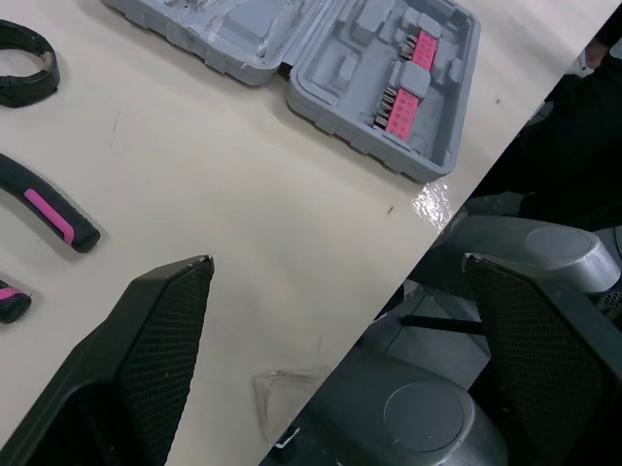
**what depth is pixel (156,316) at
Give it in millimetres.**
68 millimetres.

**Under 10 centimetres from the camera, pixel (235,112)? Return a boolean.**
False

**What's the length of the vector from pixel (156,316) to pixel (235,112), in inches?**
7.1 inches.

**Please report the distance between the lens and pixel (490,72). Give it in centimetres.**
33.4 centimetres.

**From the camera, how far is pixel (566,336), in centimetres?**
6.4 centimetres.

